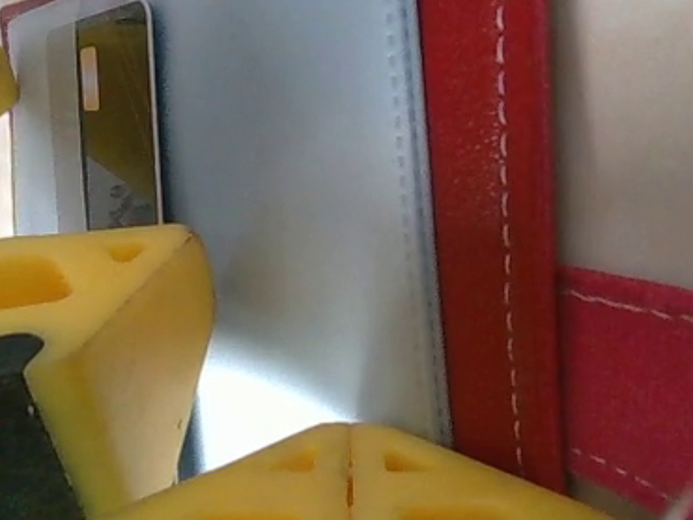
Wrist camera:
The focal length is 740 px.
**If this photo were mirrored top-to-bottom, would the wallet at pixel (x=654, y=393) appear on the right or left of the black VIP credit card at pixel (x=114, y=43)?**
Right

**Dragging both straight at the camera, does the black VIP credit card at pixel (x=114, y=43) reach it after the wallet at pixel (x=654, y=393)?**
Yes

**If you push the black VIP credit card at pixel (x=114, y=43) toward the centre of the photo, on which side of it are you, right or left?**
Left

**Is `depth(the wallet at pixel (x=654, y=393)) - depth(the black VIP credit card at pixel (x=114, y=43))` positive or negative?**
Negative

